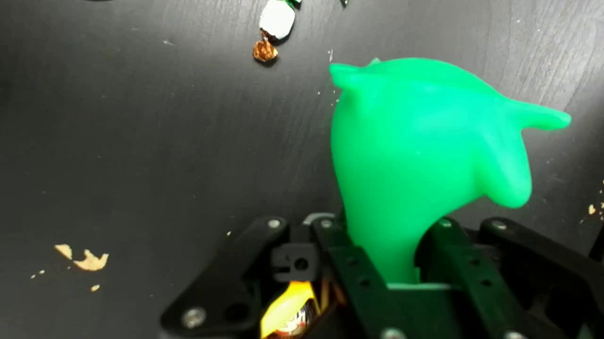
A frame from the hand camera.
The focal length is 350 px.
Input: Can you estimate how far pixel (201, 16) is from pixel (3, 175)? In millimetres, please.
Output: 190 millimetres
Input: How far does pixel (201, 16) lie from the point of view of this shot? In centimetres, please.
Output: 24.4 centimetres
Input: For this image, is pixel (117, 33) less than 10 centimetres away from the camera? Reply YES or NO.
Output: NO
